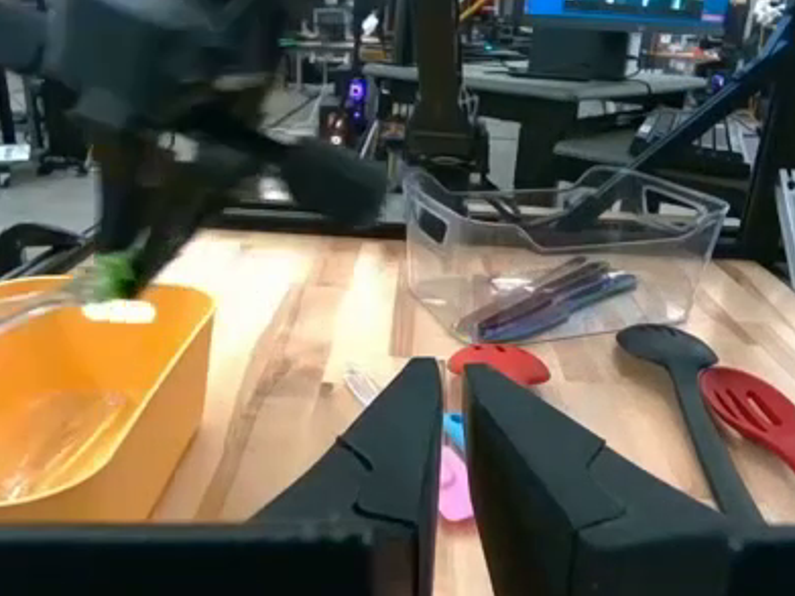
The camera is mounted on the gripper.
Can you tell how far the slotted spatula at [749, 405] is from the camera?
Answer:
44.2 centimetres
If I wanted my jaws lined up with the orange tray at [41, 436], how far would I slide sideways?
Answer:
21.8 centimetres left
How much more forward travel do the fingers need to be level with the orange tray at [41, 436]?
Answer:
23.3 centimetres
Is the slotted spatula at [749, 405] on the gripper's right or left side?
Answer:
right
In the image seen by the wrist camera, must the arm shift upward or downward to aim at the orange tray at [41, 436]?
Answer:
down
